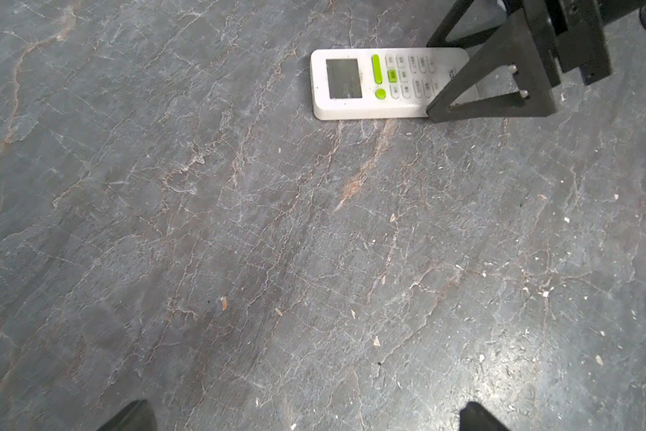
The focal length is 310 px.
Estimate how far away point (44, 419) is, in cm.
19.4
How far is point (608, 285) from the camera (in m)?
0.239
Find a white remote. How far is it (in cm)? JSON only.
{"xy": [372, 82], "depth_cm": 25.5}
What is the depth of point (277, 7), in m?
0.288
